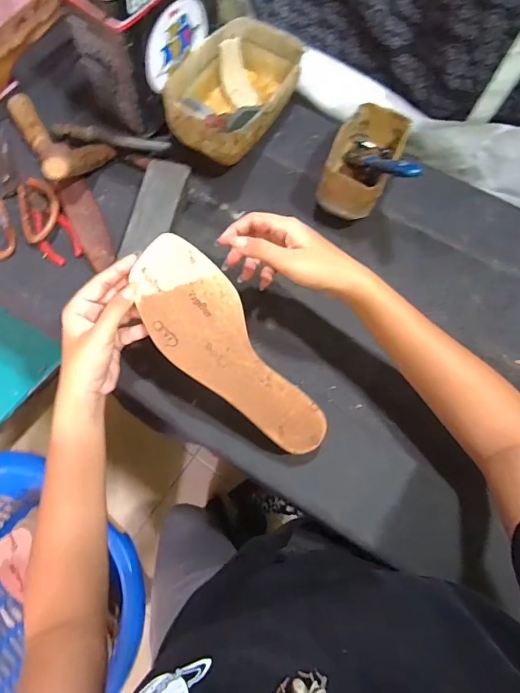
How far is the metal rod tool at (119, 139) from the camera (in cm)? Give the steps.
Edges: (51, 128), (171, 148)
True size parallel to the image plane ≈ 17.0 cm
Size in the image = sqrt((171 - 51)^2 + (148 - 128)^2) = 122 px
Focal length ≈ 430 px
Depth = focal length * true size / size in the image = 430 * 17.0 / 122 = 59.9 cm
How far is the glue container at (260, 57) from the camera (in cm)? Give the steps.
Edges: (285, 31), (185, 146)
True size parallel to the image plane ≈ 20.0 cm
Size in the image = sqrt((285 - 185)^2 + (146 - 31)^2) = 152 px
Depth = focal length * true size / size in the image = 430 * 20.0 / 152 = 56.6 cm
